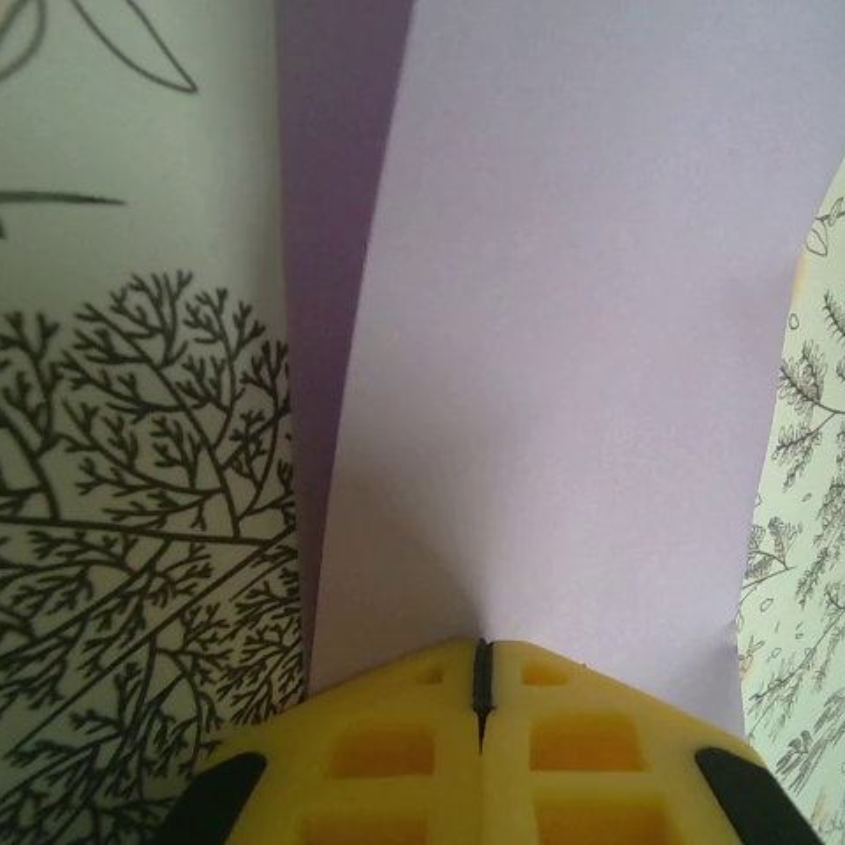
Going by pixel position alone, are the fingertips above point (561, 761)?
Yes.
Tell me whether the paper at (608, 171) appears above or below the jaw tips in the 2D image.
Above.
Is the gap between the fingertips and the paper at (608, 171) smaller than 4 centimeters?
No.
